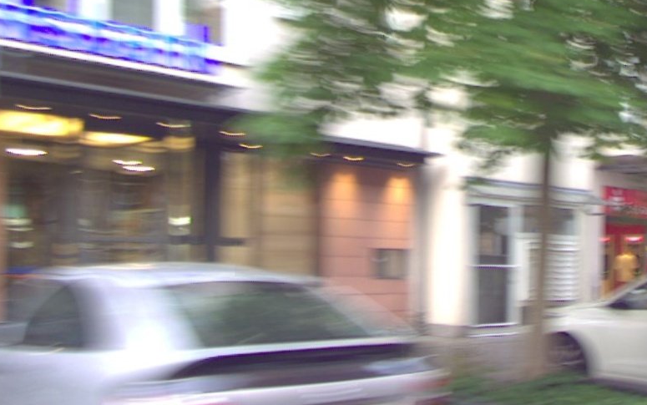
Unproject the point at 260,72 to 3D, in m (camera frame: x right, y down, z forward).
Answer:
(-0.49, -1.02, 7.04)

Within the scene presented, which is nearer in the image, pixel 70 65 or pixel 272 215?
pixel 70 65

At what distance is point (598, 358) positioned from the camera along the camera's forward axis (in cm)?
856

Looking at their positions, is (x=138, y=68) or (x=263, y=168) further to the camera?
(x=263, y=168)

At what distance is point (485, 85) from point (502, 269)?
1158 cm

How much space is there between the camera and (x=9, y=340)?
5.40 meters

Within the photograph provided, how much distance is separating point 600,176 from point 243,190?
8477 mm

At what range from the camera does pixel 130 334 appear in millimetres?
3852

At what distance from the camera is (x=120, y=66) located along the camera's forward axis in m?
10.1

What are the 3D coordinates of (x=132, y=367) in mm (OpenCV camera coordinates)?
(-806, 679, 3647)

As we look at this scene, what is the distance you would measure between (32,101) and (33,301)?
496cm

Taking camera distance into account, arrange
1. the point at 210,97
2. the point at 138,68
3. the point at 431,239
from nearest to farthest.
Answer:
1. the point at 138,68
2. the point at 210,97
3. the point at 431,239

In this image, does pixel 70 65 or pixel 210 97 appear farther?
pixel 210 97

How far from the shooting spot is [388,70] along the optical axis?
17.4 feet

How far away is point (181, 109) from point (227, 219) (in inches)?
105

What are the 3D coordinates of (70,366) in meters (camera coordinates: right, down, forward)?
(-1.21, 0.77, 4.17)

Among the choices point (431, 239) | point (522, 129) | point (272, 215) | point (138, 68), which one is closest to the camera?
point (522, 129)

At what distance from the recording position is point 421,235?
1434 centimetres

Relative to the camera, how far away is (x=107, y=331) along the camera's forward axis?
4102mm

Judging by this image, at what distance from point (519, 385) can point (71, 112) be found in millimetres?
6325

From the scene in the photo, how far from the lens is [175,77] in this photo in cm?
1042

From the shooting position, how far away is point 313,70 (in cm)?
619

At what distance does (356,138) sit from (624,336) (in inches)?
219
